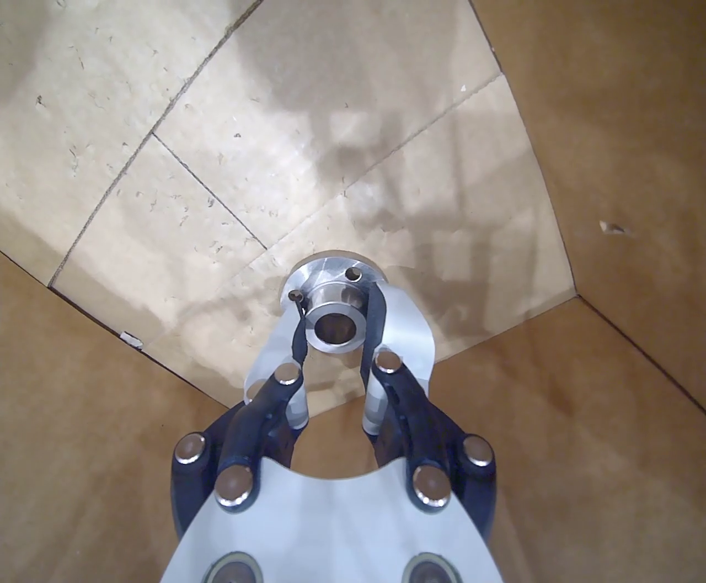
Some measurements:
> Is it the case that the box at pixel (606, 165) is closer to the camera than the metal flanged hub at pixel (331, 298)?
yep
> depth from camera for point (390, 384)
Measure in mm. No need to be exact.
80 millimeters
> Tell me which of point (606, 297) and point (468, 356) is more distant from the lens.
point (468, 356)
